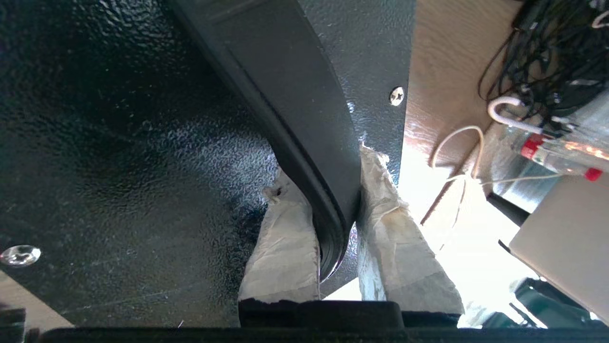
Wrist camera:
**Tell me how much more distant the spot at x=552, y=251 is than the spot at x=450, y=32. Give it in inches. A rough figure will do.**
9 inches

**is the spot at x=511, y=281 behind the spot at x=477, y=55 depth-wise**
Yes

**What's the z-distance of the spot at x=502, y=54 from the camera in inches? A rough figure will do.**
25 inches

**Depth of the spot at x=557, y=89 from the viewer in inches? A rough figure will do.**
30 inches

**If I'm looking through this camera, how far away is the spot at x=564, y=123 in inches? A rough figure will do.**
24 inches

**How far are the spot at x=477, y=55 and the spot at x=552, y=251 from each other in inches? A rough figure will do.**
21 inches

